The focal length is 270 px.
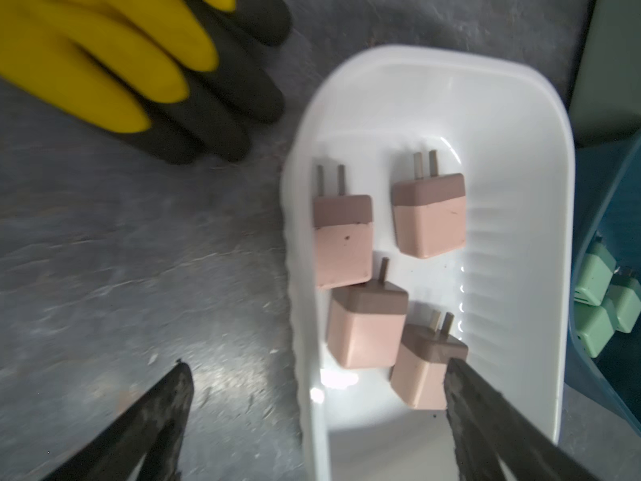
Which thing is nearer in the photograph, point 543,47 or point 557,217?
point 557,217

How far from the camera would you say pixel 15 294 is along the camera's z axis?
11.6 centimetres

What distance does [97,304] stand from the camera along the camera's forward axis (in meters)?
0.127

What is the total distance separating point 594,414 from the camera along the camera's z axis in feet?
1.053

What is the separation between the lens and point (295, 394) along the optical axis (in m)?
0.171

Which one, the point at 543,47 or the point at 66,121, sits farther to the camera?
the point at 543,47

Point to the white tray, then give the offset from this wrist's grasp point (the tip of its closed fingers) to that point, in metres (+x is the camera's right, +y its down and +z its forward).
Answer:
(518, 233), offset (0.136, -0.053, 0.089)

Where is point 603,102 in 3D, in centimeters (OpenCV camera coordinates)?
(23.0, -10.5, 22.2)

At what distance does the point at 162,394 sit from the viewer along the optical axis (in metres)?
0.079

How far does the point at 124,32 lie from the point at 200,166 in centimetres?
5.6

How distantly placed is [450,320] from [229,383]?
6.17 inches

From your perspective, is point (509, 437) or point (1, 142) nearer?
point (509, 437)

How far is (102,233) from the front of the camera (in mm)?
126

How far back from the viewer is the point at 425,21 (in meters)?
0.185

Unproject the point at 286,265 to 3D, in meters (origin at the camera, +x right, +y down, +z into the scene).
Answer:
(-0.020, 0.014, 0.159)

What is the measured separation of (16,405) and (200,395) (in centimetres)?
7.8

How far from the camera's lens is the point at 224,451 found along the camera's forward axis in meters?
0.158

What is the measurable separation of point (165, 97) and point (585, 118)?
1.047 feet
